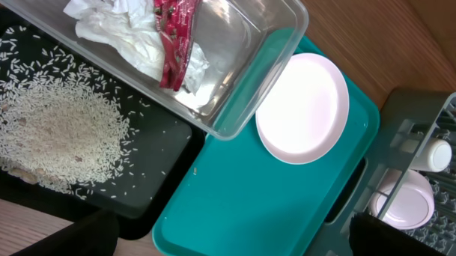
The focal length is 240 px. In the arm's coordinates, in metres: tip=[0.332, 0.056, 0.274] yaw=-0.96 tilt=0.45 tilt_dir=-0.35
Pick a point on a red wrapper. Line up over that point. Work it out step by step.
Red wrapper: at (175, 11)
Spot straight below the gripper: (163, 121)
Gap right in the picture: about 0.014 m
Gap up in the picture: about 0.137 m
Picture right, in the arm's axes = (cos(yaw), sin(yaw)) = (cos(-0.96), sin(-0.96)) = (0.574, -0.819)
Picture up, in the arm's axes = (-sin(yaw), cos(yaw)) = (0.819, 0.574)
Move = gap right * picture right + gap up * picture up = 0.014 * (0.574, -0.819) + 0.137 * (0.819, 0.574) = (0.120, 0.067) m
New position = tip + move = (0.332, 0.056) + (0.120, 0.067) = (0.452, 0.123) m
Distance to move = sqrt(0.120^2 + 0.067^2) = 0.137 m
Lined up already (within 0.02 m)? 0.137 >= 0.02, so no
